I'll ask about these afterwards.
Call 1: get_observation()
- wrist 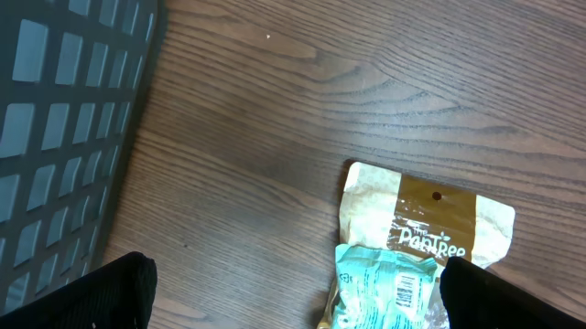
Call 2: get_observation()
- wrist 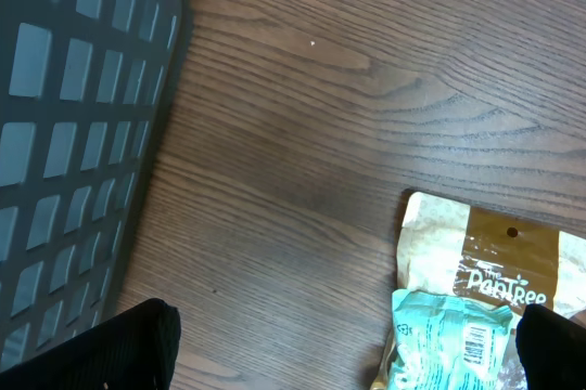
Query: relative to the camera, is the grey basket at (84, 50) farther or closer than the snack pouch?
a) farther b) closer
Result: b) closer
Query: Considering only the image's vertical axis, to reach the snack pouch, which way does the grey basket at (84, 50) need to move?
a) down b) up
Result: a) down
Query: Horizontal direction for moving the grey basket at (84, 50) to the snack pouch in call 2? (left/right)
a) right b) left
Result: a) right
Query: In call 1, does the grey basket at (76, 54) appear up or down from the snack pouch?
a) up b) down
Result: a) up
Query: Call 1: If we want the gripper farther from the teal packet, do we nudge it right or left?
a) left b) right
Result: a) left
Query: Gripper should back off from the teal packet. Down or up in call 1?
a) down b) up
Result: b) up
